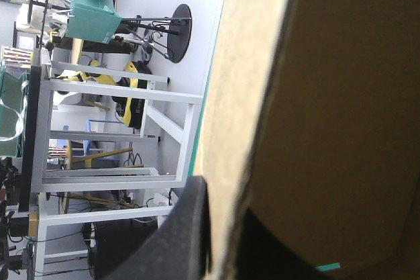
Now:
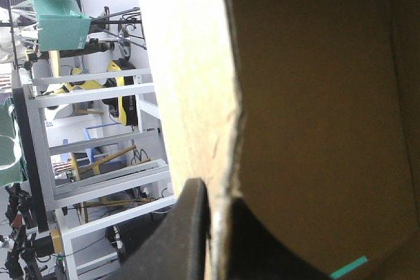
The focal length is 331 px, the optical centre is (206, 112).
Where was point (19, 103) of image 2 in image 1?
[34, 80]
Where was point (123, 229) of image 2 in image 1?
[99, 229]
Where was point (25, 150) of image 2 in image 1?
[27, 127]
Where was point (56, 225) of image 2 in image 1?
[36, 209]
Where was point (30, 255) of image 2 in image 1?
[3, 232]
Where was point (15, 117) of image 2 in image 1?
[26, 93]
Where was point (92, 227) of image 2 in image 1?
[70, 219]
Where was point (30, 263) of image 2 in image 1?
[1, 240]
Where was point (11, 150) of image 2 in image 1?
[13, 123]
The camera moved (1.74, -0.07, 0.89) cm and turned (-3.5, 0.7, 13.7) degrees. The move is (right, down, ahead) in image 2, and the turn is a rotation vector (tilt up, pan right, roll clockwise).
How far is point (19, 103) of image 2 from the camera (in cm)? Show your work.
Same point in image 1: (34, 80)
Lens distortion: small
Corrected for the turn = (34, 80) rotated by (3.5, -0.7, -13.7) degrees = (23, 102)
Parallax in x = 23 - 19 = 4 px, too small to triangulate
Depth ≈ 189.3 cm
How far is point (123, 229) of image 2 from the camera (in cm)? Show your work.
Same point in image 1: (99, 229)
Lens distortion: small
Corrected for the turn = (99, 229) rotated by (3.5, -0.7, -13.7) degrees = (125, 229)
Parallax in x = 125 - 123 = 2 px, too small to triangulate
Depth ≈ 227.0 cm
